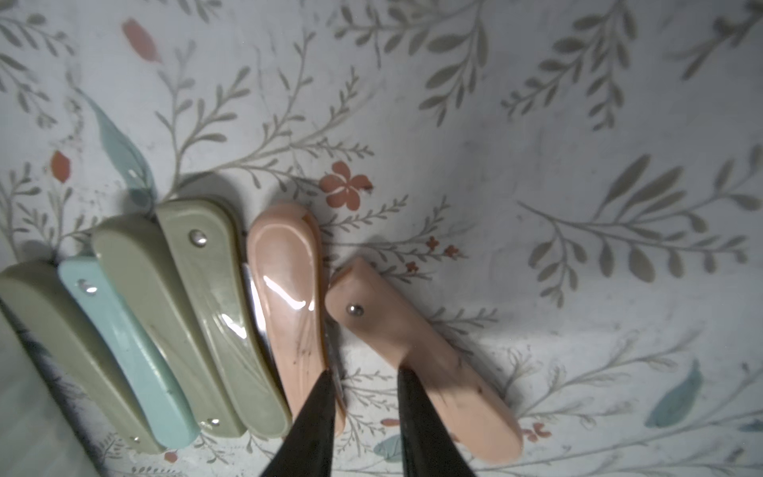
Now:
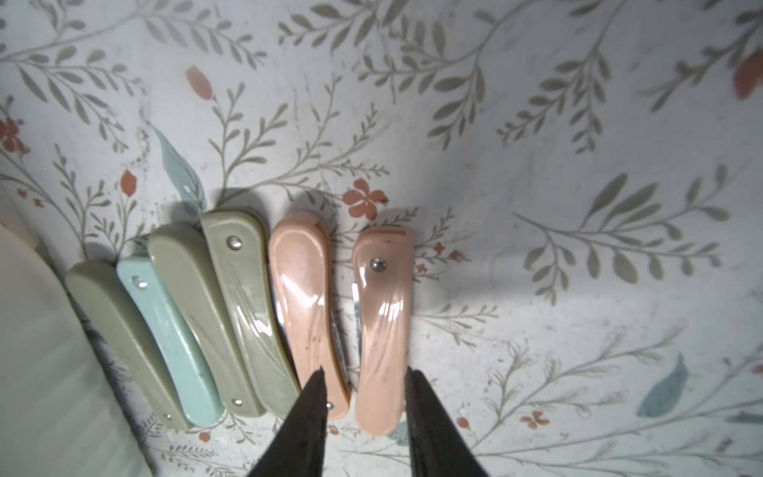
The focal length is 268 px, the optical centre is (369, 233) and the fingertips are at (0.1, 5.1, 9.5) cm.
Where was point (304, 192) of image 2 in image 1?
[273, 178]
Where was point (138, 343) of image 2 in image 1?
[92, 357]
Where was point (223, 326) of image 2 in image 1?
[191, 336]
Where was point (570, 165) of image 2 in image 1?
[585, 145]
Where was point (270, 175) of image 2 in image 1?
[232, 156]
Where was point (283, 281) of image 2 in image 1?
[267, 285]
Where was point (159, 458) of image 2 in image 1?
out of view
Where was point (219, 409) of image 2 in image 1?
[193, 430]
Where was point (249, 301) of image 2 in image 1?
[220, 308]
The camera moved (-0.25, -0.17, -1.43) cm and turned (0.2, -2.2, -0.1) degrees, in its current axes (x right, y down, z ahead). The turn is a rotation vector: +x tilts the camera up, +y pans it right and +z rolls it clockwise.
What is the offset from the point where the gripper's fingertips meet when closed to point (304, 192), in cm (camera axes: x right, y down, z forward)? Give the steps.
Same point in image 1: (273, 178)
Lens distortion: small
With the camera's turn undone = (273, 178) rotated by (-0.2, 2.2, 0.1) degrees = (285, 180)
Shift in x = 285 − 304 = -19 px
Pixels from centre = 285 − 369 = -84 px
Depth = (focal length × move right − pixels from centre × move ahead) ÷ shift = (268 × (-0.25) − (-84) × (-1.43)) ÷ (-19) = (-67 − 120.12) ÷ (-19) = -187.12 ÷ (-19) = 9.8 cm
Right of the camera = (x − centre x) × depth ÷ focal length = (304 − 369) × 9.8 ÷ 268 = -2.4 cm
Down from the camera = (y − centre y) × depth ÷ focal length = (192 − 233) × 9.8 ÷ 268 = -1.5 cm
Offset = (right, down, depth) − fingertips = (-2.4, -1.5, 9.8) − (0.1, 5.1, 9.5) = (-2.5, -6.6, 0.3) cm
Would closing now pinch that exact spot? no
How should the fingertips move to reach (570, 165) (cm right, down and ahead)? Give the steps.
Same point in image 1: (585, 145)
Lens distortion: small
With the camera's turn undone = (585, 145) rotated by (-0.2, 2.2, 0.1) degrees = (602, 144)
Shift in x = 602 − 570 = 32 px
Pixels from centre = 602 − 369 = 233 px
Depth = (focal length × move right − pixels from centre × move ahead) ÷ shift = (268 × (-0.25) − 233 × (-1.43)) ÷ 32 = (-67 − (-333.19)) ÷ 32 = 266.19 ÷ 32 = 8.3 cm
Right of the camera = (x − centre x) × depth ÷ focal length = (570 − 369) × 8.3 ÷ 268 = 6.2 cm
Down from the camera = (y − centre y) × depth ÷ focal length = (165 − 233) × 8.3 ÷ 268 = -2.1 cm
Offset = (right, down, depth) − fingertips = (6.2, -2.1, 8.3) − (0.1, 5.1, 9.5) = (6.1, -7.2, -1.2) cm
Would closing now pinch that exact spot? no
